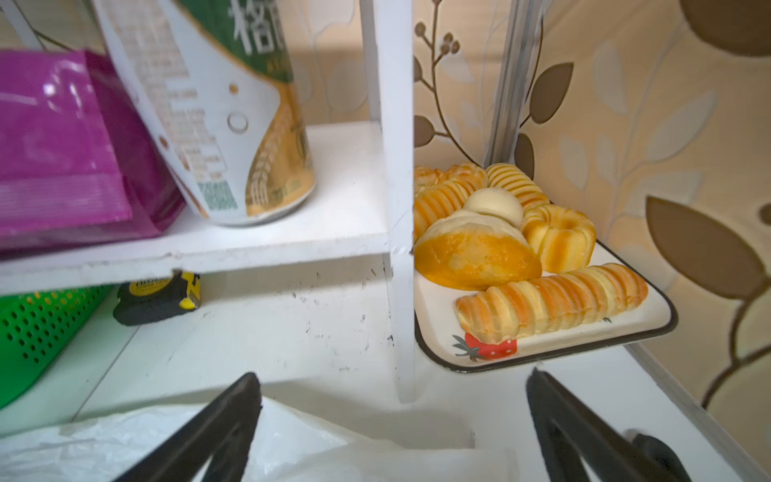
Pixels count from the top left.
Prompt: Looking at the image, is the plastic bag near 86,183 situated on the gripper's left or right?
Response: Left

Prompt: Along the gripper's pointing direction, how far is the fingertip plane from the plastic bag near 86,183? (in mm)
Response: 41mm

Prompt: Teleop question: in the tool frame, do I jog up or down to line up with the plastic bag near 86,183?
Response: Up

